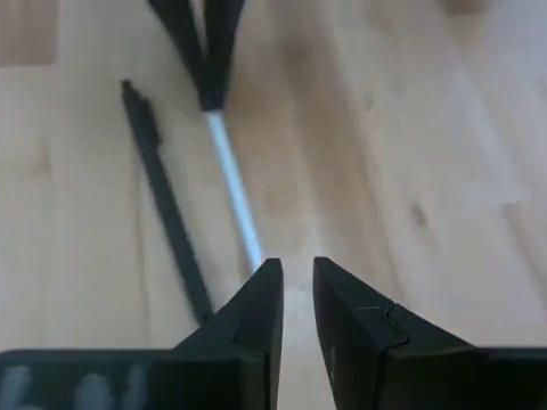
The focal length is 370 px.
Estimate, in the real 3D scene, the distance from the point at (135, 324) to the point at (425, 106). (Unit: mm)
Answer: approx. 211 mm
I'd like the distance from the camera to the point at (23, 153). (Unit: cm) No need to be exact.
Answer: approx. 18 cm
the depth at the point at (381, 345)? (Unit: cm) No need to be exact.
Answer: approx. 6 cm
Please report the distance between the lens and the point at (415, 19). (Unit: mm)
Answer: approx. 269 mm
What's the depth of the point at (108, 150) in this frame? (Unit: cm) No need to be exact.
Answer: approx. 19 cm
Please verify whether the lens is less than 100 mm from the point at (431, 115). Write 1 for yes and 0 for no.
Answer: 0
